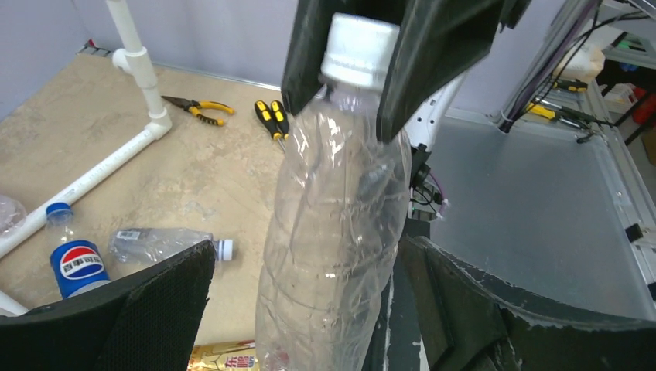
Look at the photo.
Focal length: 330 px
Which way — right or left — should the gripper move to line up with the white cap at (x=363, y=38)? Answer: Right
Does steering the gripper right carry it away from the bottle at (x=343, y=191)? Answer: No
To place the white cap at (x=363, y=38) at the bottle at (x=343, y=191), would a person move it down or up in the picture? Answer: Down
